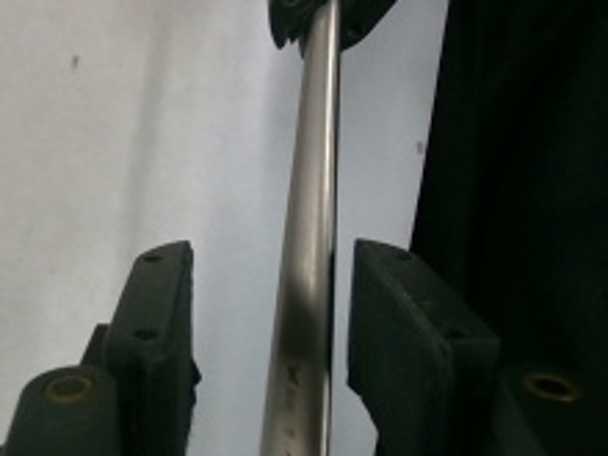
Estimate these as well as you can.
**Which is nearer to us in this shot, the point at column 294, row 23 or the point at column 239, row 283?**
the point at column 294, row 23

**Looking at this photo, what's the depth of the point at column 399, row 117?**
18 cm

**Hey, which is nearer the camera, the point at column 23, row 239 or the point at column 382, row 23?**
the point at column 23, row 239

**What's the z-distance of the point at column 241, row 225 from the camera?**
16 cm

